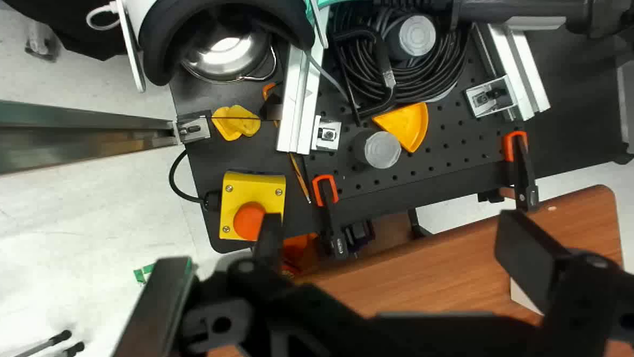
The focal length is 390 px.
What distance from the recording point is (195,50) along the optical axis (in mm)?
450

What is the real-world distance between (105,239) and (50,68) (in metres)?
0.52

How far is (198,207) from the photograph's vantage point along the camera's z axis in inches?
49.33

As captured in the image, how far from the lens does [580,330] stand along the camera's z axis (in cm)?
8.1

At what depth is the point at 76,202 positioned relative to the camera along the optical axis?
1.20m

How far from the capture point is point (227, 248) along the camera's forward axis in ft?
1.72

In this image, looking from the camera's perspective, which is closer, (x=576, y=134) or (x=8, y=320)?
(x=576, y=134)

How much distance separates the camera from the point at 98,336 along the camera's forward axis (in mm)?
1259

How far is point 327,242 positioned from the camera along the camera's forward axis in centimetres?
53.9

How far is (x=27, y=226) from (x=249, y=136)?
105.8 cm

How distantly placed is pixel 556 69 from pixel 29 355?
147.3 cm

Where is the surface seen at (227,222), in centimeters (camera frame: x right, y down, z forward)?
(-10.5, 5.2, 46.3)

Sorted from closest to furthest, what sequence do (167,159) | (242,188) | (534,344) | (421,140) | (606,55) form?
(534,344), (242,188), (421,140), (606,55), (167,159)

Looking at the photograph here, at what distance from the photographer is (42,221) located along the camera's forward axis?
1192 millimetres

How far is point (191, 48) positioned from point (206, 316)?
15.70 inches

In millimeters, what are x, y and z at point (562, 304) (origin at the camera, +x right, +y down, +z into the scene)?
(57, 29, 90)

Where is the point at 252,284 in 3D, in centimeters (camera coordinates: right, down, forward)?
(-1.8, 2.9, 10.6)

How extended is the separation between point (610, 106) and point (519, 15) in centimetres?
24.0

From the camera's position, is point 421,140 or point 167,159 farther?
point 167,159

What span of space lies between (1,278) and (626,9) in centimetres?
162.7

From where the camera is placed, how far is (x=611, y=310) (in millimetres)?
89

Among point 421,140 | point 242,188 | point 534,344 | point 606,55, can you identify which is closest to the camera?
point 534,344

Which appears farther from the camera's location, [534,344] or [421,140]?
[421,140]
